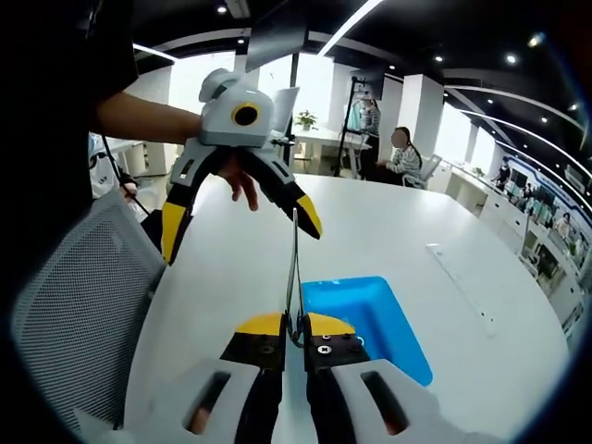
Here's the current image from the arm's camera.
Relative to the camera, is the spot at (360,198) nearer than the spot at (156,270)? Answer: No
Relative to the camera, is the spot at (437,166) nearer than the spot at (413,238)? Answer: No
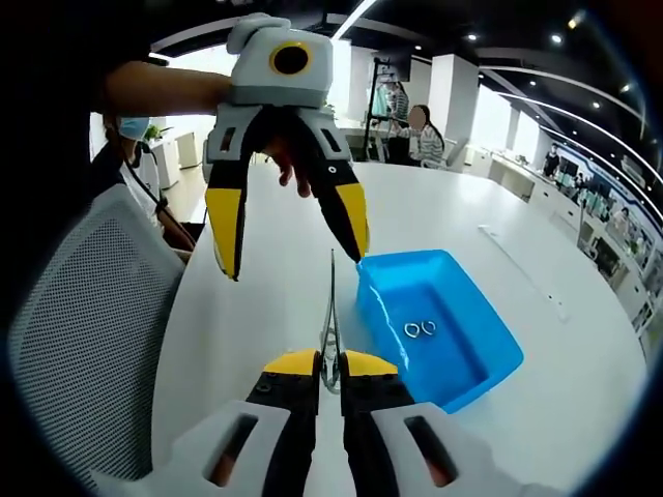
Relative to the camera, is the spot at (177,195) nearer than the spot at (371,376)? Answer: No
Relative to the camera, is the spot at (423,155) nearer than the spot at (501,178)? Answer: Yes
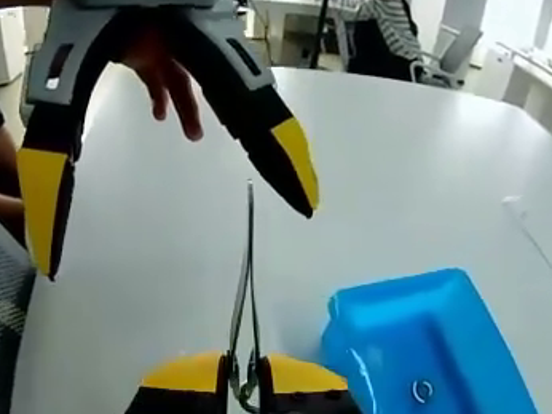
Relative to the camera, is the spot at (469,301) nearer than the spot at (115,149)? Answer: Yes
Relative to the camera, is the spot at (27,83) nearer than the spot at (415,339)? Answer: Yes
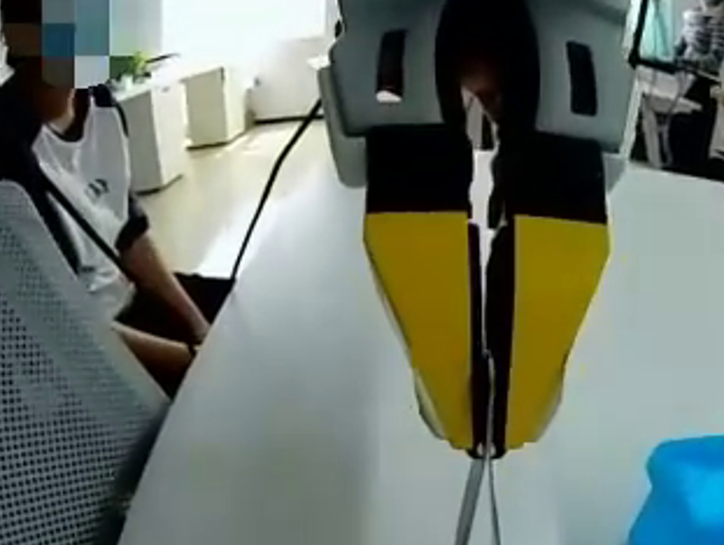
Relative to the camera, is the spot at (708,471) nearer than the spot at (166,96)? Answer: Yes
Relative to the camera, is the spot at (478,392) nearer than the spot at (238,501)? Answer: Yes
